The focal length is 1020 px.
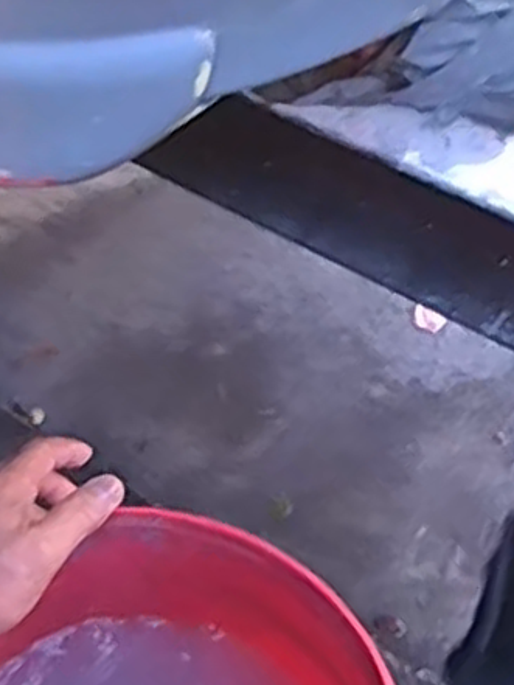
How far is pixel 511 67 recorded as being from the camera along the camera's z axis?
0.412m

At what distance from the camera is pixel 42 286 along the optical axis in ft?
4.045

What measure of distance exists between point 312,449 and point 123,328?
259mm

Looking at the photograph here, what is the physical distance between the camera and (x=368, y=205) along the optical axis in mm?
807

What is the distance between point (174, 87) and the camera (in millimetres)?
306

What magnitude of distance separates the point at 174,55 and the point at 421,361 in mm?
906

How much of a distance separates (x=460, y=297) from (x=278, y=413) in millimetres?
403

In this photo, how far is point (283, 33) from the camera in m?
0.306

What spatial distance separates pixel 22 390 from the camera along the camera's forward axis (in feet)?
3.790

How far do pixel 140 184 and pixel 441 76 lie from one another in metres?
0.951

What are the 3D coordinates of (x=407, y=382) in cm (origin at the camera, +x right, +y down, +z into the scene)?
(16.8, 4.7, 115.5)

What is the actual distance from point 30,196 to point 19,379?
0.914 feet

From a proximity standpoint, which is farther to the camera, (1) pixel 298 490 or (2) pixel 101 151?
(1) pixel 298 490

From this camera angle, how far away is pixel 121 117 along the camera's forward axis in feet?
1.026

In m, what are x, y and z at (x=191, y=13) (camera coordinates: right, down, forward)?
(-0.018, -0.087, 0.276)

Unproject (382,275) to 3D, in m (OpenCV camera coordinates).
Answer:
(0.095, -0.050, 0.784)

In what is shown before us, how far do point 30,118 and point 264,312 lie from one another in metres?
0.899

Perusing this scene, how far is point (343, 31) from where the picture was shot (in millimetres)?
323

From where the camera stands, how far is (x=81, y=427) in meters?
1.119
